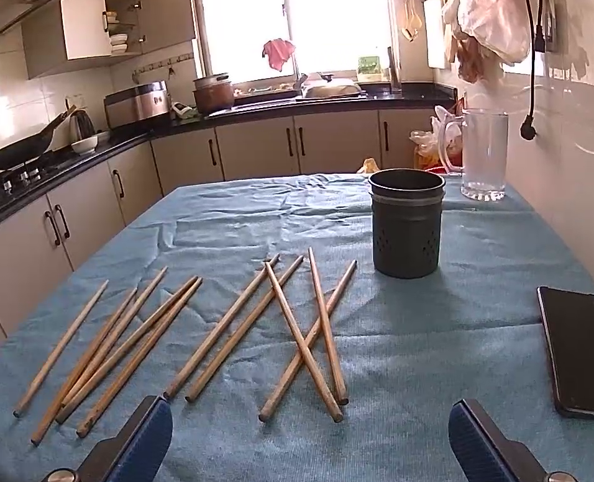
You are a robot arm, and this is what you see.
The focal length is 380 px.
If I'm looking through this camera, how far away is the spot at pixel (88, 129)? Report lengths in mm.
Somewhere near 1795 millimeters.
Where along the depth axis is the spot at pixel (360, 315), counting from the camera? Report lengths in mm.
349 millimeters or so.
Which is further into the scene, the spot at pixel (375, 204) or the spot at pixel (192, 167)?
I'd go with the spot at pixel (192, 167).
